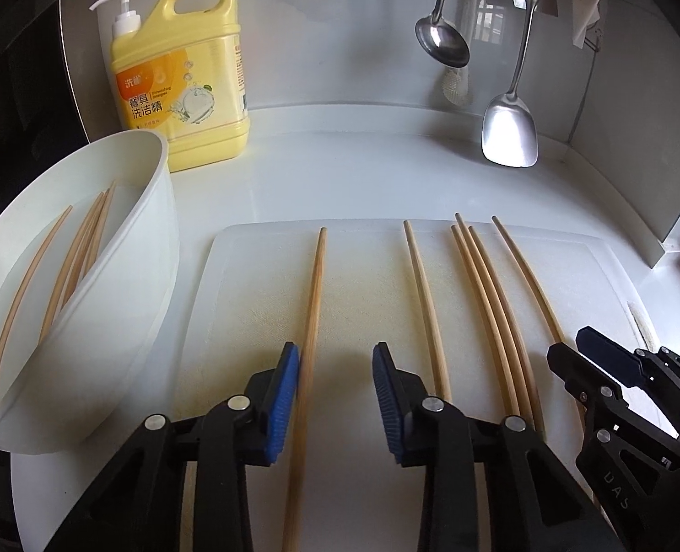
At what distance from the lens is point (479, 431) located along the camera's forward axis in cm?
6.6

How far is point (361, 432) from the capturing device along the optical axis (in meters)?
0.11

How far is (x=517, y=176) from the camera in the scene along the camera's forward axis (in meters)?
0.29

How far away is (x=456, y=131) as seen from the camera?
0.34 meters

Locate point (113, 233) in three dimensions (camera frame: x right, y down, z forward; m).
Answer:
(-0.178, -0.035, 0.166)

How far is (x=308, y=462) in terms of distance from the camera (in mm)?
97

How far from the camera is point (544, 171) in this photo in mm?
323

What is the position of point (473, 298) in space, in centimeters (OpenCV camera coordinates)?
(7.9, 1.3, 15.2)

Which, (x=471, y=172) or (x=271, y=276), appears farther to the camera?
(x=471, y=172)

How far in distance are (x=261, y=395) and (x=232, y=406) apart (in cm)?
1.1

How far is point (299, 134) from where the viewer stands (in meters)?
0.32

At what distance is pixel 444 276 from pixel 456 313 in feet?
0.09

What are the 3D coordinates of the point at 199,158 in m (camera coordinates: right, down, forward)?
(-0.153, -0.130, 0.260)

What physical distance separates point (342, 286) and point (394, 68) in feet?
0.99

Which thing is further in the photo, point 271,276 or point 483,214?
point 483,214

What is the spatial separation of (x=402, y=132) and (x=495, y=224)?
0.688ft

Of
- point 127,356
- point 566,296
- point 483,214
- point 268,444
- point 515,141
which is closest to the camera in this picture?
point 268,444

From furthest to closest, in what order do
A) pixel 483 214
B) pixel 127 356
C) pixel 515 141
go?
pixel 515 141 → pixel 483 214 → pixel 127 356

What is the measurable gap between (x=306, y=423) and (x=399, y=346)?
58mm

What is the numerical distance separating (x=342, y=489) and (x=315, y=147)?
0.31 meters

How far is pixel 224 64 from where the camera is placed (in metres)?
0.19

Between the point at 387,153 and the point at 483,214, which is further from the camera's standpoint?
the point at 387,153

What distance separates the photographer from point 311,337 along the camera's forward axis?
133mm
